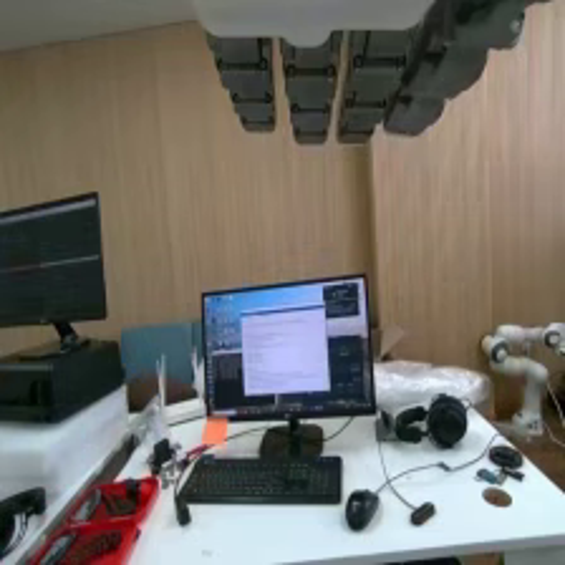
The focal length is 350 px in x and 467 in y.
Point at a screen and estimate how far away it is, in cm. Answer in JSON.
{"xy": [286, 354], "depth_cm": 108.8}
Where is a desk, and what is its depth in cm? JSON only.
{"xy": [253, 523], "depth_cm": 82.3}
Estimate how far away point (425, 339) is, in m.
2.56
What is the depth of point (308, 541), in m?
0.76
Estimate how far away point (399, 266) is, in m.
2.51
